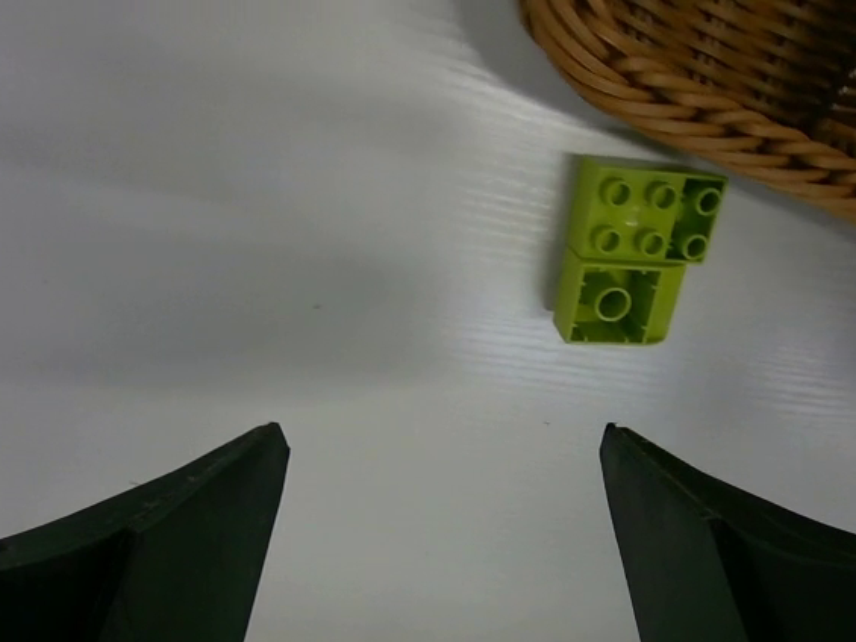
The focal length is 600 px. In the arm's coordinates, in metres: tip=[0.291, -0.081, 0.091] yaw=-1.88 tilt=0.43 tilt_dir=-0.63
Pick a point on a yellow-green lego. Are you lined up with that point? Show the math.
Yellow-green lego: at (627, 258)
Where the gripper would land: (414, 311)
Error right in the picture ≈ 0.074 m
Error up in the picture ≈ 0.024 m
Picture right, in the arm's axes = (cos(yaw), sin(yaw)) = (cos(-1.88), sin(-1.88)) = (-0.304, -0.953)
Picture up, in the arm's axes = (-sin(yaw), cos(yaw)) = (0.953, -0.304)
Move = error right × picture right + error up × picture up = 0.074 × (-0.304, -0.953) + 0.024 × (0.953, -0.304) = (0.000, -0.078) m
New position = tip + move = (0.291, -0.081) + (0.000, -0.078) = (0.291, -0.159) m
Distance to move = √(0.000² + (-0.078)²) = 0.078 m
Lined up (within 0.02 m)? 0.078 ≥ 0.02, so no
